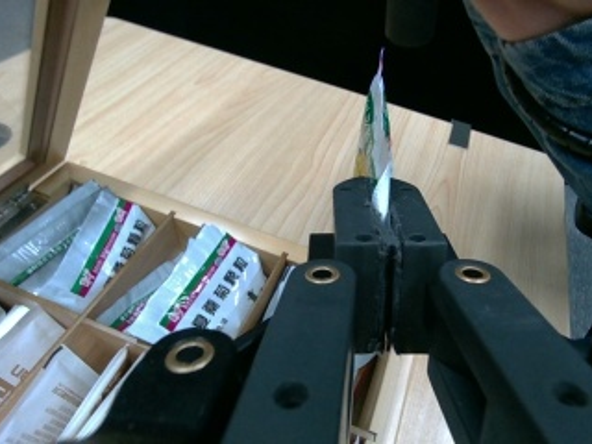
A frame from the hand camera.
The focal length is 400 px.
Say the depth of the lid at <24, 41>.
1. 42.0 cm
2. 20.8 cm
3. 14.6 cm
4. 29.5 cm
3
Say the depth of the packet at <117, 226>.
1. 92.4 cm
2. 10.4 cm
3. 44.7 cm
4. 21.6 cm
4
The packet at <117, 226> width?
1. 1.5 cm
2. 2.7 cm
2
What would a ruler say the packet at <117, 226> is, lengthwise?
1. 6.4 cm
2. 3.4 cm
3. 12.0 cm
1
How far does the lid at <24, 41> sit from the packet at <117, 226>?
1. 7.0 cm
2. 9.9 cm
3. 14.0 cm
2
